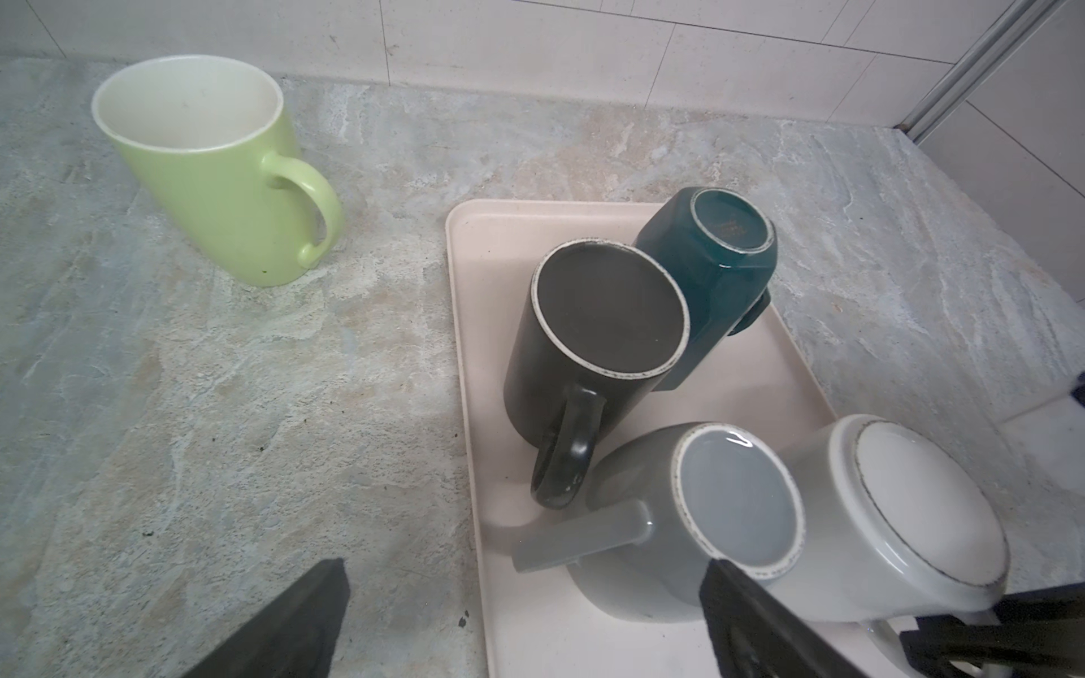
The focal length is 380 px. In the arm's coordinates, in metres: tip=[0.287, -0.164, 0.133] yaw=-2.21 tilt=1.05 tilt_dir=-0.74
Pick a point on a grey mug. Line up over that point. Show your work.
Grey mug: pixel (739, 499)
Going straight down, the gripper lands at: (487, 593)
Gap right in the picture ≈ 0.081 m
Gap up in the picture ≈ 0.024 m
Picture right, in the arm's axes = (cos(yaw), sin(yaw)) = (cos(-2.21), sin(-2.21)) = (-0.597, -0.803)
Picture up, in the arm's axes = (-sin(yaw), cos(yaw)) = (0.803, -0.597)
Move = gap right × picture right + gap up × picture up = 0.081 × (-0.597, -0.803) + 0.024 × (0.803, -0.597) = (-0.029, -0.079) m
New position = tip + move = (0.287, -0.164) + (-0.029, -0.079) = (0.258, -0.243) m
Distance to move = √((-0.029)² + (-0.079)²) = 0.084 m
Lined up already (within 0.02 m)? 0.084 ≥ 0.02, so no
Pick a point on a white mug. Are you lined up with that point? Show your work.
White mug: pixel (915, 517)
Going straight down, the gripper lands at: (487, 593)
Gap right in the picture ≈ 0.177 m
Gap up in the picture ≈ 0.024 m
Picture right, in the arm's axes = (cos(yaw), sin(yaw)) = (cos(-2.21), sin(-2.21)) = (-0.597, -0.803)
Picture up, in the arm's axes = (-sin(yaw), cos(yaw)) = (0.803, -0.597)
Move = gap right × picture right + gap up × picture up = 0.177 × (-0.597, -0.803) + 0.024 × (0.803, -0.597) = (-0.086, -0.156) m
New position = tip + move = (0.287, -0.164) + (-0.086, -0.156) = (0.201, -0.320) m
Distance to move = √((-0.086)² + (-0.156)²) = 0.178 m
Lined up (within 0.02 m)? 0.178 ≥ 0.02, so no
